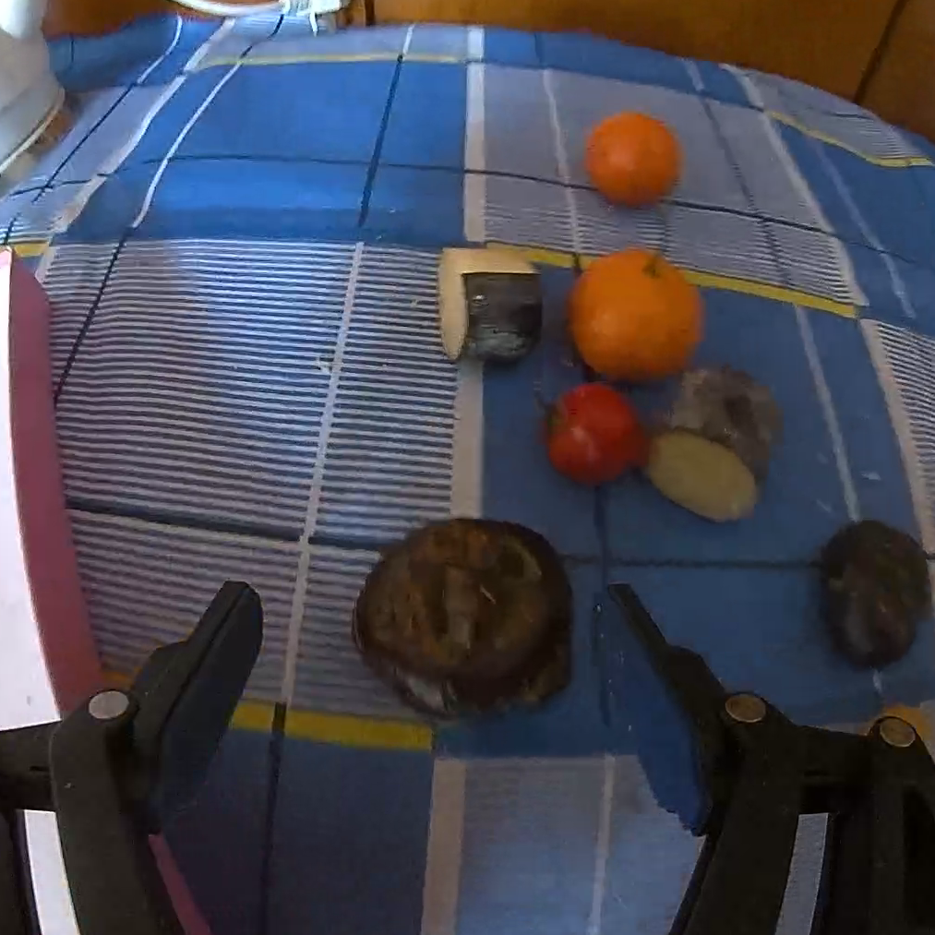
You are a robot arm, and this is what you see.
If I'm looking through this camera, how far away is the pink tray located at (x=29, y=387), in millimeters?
137 millimeters
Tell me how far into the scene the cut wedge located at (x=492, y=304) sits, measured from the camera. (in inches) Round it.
6 inches
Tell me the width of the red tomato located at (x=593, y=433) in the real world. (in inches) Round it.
1 inch
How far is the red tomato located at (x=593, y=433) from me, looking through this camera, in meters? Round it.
0.14 meters
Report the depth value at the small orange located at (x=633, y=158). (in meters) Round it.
0.18 meters
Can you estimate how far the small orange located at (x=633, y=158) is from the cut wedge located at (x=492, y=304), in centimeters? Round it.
10 centimeters
